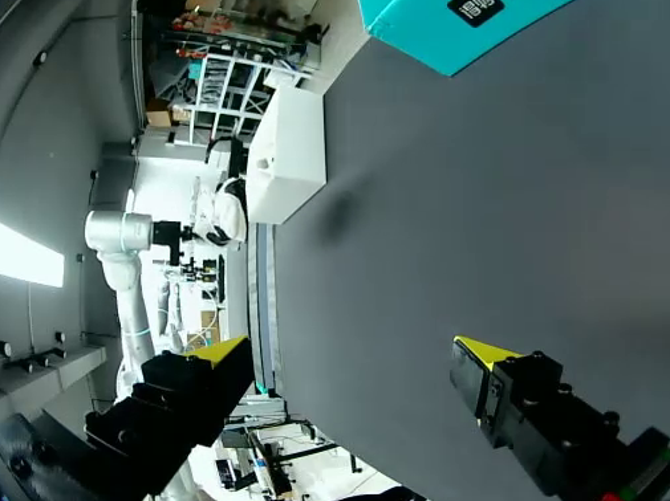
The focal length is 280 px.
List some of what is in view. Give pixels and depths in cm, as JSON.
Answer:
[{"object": "white block", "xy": [287, 153], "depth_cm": 64.7}]

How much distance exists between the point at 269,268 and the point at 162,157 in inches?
185.17

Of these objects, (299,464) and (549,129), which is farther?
(299,464)

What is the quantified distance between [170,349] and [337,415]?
1214mm

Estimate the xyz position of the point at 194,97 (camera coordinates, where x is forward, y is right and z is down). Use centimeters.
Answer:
(320.3, -206.9, -216.7)

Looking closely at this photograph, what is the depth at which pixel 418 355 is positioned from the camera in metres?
0.393

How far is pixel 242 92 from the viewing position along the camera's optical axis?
3.774m

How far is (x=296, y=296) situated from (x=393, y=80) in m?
0.655

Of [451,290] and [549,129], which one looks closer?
[549,129]

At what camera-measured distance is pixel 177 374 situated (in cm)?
6.8

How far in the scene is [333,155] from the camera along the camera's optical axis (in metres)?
0.663

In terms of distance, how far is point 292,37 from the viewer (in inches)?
115.04

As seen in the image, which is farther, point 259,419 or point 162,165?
point 162,165

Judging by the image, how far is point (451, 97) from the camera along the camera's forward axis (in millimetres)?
340

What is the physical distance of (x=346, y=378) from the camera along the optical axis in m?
0.577

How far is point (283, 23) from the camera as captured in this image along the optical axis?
3466mm

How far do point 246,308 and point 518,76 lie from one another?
67.57 inches

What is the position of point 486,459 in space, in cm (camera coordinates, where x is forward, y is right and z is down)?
(25.4, 19.5, 28.5)
